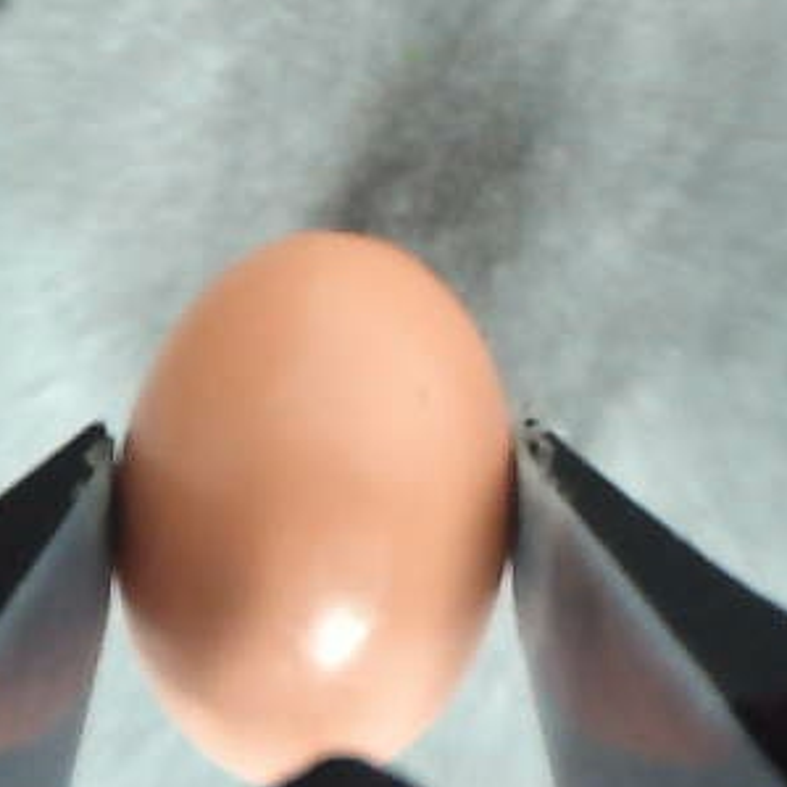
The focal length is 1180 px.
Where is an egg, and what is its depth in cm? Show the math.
Pixel: (317, 454)
Opposite edges: (117, 507), (509, 507)
Apparent size = 509 − 117 = 392 px
Actual size ≈ 3.9 cm
Distance = focal length × actual size ÷ apparent size = 1180 × 3.9 ÷ 392 = 11.7 cm
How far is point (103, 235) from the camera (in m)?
0.162
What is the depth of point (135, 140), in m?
0.161
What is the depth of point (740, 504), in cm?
15.6
